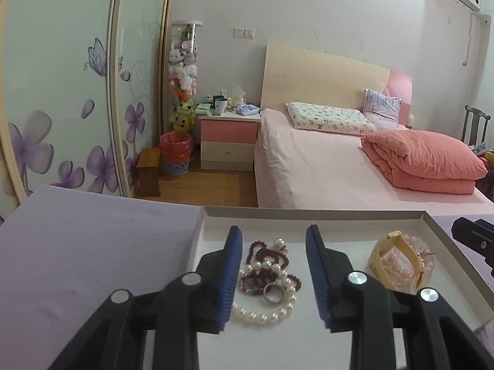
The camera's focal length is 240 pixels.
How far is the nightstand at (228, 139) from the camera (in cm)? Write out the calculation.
Actual size ≈ 46.4 cm
Edge pixels: (227, 170), (229, 112)
Size in the image = √((229 − 227)² + (170 − 112)²) = 58 px
Depth = focal length × actual size ÷ size in the image = 240 × 46.4 ÷ 58 = 192.0 cm
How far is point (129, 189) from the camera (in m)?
1.384
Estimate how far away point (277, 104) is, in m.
2.022
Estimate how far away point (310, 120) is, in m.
1.672
